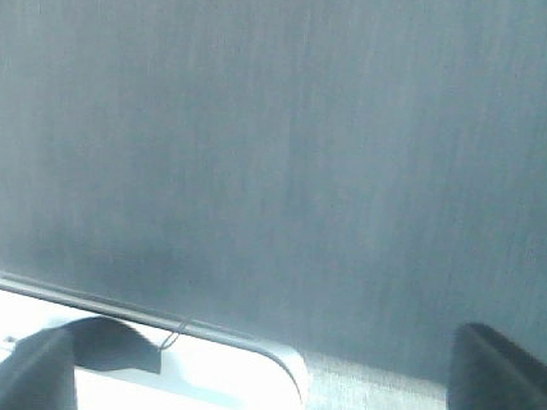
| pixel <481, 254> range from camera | 33 centimetres |
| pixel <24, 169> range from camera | 36 centimetres |
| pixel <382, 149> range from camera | 34 centimetres |
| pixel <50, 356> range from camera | 10 centimetres |
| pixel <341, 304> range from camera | 34 centimetres |
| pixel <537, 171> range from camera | 33 centimetres |
